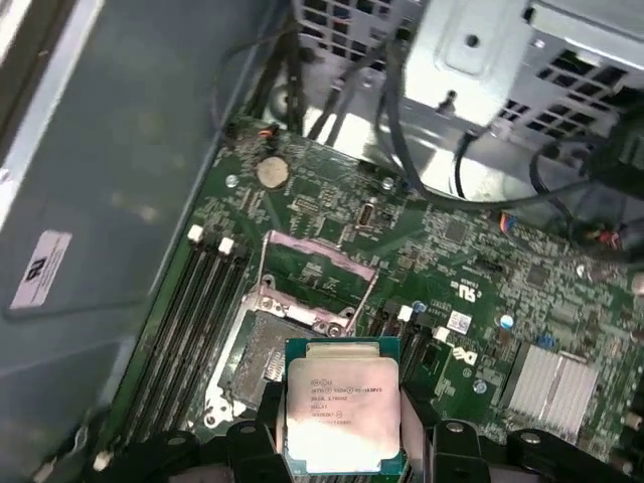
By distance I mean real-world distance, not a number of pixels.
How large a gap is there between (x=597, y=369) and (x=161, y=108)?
291 mm

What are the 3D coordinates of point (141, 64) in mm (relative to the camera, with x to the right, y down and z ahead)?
(-70, -71, 154)

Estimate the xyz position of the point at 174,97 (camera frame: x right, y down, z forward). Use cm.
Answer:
(-7.0, -7.2, 19.1)

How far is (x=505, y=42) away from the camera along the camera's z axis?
0.586 feet

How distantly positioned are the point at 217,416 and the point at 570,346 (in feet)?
0.74

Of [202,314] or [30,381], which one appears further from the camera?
[202,314]

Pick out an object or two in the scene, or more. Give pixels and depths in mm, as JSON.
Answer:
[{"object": "cpu", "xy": [342, 417], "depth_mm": 153}]

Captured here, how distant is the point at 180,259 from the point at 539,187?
9.03 inches

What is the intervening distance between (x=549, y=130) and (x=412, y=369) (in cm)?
17.8

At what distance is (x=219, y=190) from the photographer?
261mm

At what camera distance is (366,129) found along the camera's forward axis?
27.5cm

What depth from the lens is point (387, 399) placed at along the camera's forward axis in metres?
0.15

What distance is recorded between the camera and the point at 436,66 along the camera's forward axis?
0.18 meters

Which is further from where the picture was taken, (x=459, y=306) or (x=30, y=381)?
(x=459, y=306)

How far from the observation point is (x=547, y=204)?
0.27m

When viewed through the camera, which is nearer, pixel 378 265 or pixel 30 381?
pixel 30 381

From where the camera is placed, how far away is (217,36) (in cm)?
20.8

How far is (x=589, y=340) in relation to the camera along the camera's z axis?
0.811ft
